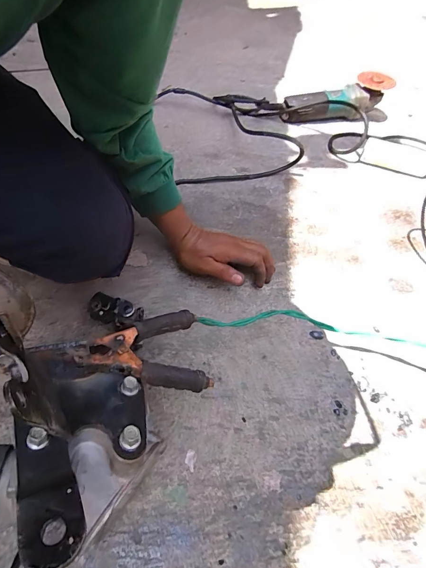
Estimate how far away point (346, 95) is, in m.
0.778
